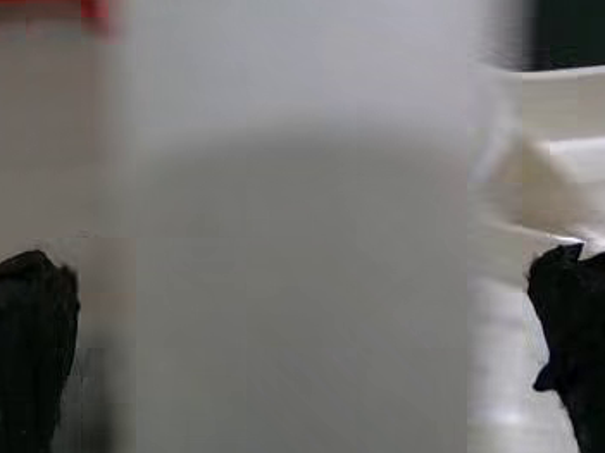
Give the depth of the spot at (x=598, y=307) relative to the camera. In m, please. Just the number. 0.089
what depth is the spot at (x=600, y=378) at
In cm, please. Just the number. 8.9
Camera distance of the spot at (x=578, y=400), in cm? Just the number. 9.4
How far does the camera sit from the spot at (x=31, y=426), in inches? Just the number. 3.3
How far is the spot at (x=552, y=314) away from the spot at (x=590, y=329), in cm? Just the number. 1.0
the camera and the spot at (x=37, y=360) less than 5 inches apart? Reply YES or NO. YES
